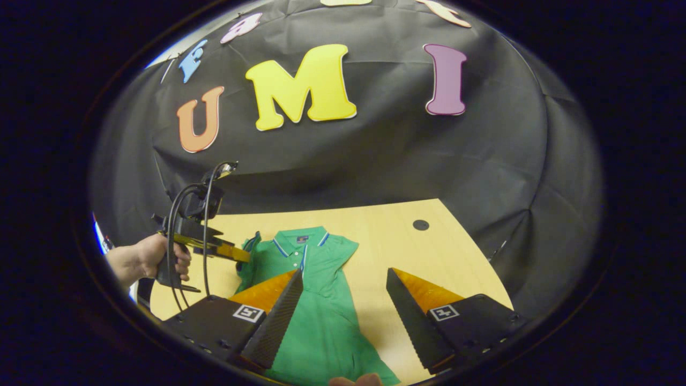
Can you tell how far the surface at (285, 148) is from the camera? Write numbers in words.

five hundred thirty-three millimetres

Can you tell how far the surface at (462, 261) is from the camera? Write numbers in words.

three hundred fifty-three millimetres

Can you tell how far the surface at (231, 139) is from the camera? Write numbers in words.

five hundred seven millimetres

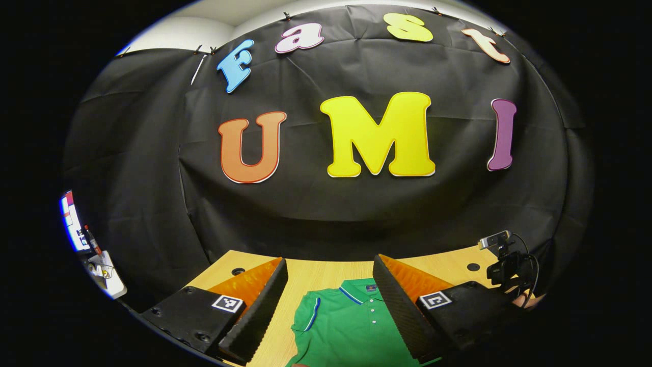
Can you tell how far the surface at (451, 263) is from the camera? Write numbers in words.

four hundred fifteen millimetres

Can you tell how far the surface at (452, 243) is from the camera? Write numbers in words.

five hundred twenty-two millimetres

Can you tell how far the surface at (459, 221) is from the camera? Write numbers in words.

four hundred eighty-nine millimetres

